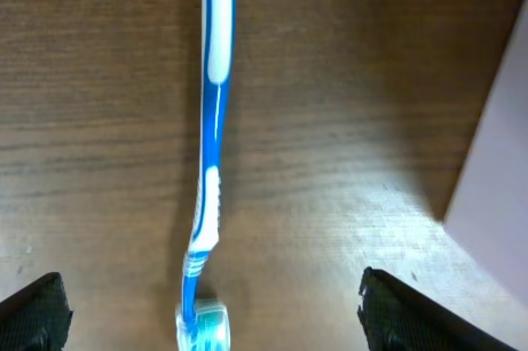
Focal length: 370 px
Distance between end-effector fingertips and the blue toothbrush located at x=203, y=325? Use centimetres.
My estimate: 8.5 centimetres.
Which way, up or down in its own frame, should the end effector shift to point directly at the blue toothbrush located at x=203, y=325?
It's down in the gripper's frame.
